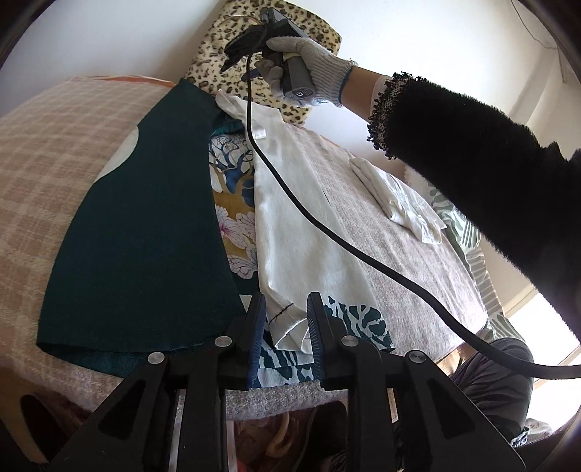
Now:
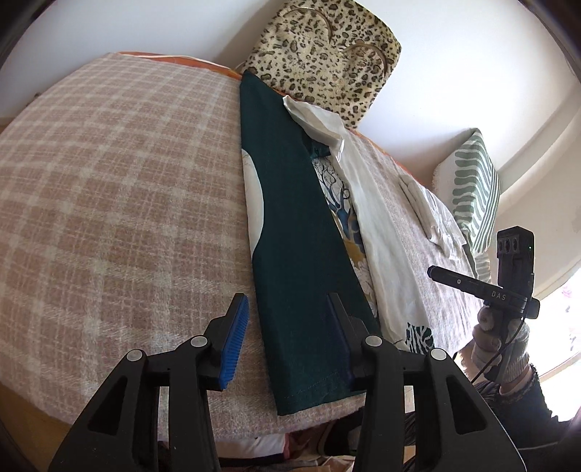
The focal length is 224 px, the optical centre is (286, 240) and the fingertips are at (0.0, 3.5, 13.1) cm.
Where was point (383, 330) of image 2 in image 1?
[264, 292]
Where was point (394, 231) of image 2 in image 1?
[322, 198]
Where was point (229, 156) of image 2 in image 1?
[123, 132]
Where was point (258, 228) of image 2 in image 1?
[108, 173]
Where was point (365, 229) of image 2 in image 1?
[260, 185]
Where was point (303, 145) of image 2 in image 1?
[210, 123]
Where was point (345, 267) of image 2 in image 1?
[205, 212]
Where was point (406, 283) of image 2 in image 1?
[331, 249]
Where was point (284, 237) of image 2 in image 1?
[131, 180]
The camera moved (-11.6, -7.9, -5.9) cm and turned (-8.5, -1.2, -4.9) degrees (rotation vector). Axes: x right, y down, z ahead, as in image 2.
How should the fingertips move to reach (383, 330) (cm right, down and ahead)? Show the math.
Match in image 1: (264, 292)
Lens distortion: too large to triangulate
Depth ≈ 21.2 cm
Right of the camera ≈ 10.5 cm
Down from the camera ≈ 9.7 cm
Offset = (right, down, depth) - fingertips = (10.5, 9.7, 21.2) - (0.0, 3.5, 13.1) = (10.5, 6.2, 8.1) cm
Between the fingers? no
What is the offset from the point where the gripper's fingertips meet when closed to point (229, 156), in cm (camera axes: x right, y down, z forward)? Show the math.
Match in image 1: (123, 132)
Lens distortion: too large to triangulate
Depth ≈ 23.2 cm
Right of the camera ≈ -6.4 cm
Down from the camera ≈ -9.5 cm
Offset = (right, down, depth) - fingertips = (-6.4, -9.5, 23.2) - (0.0, 3.5, 13.1) = (-6.4, -13.0, 10.1) cm
Between the fingers? no
